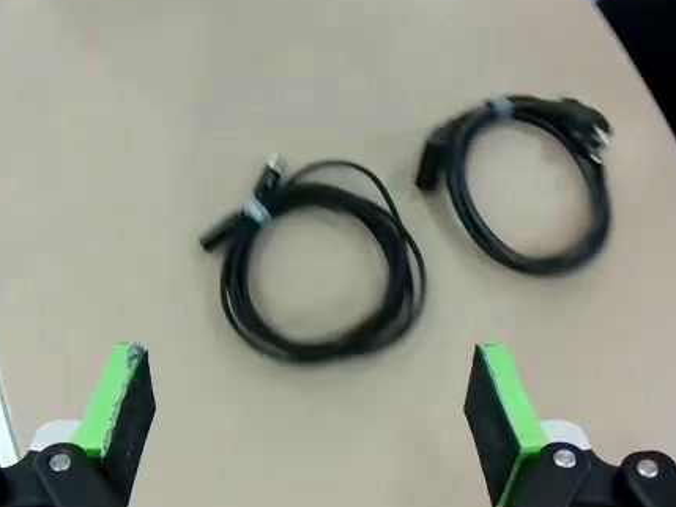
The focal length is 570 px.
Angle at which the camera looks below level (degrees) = 75
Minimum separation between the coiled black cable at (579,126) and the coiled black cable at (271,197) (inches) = 1.0
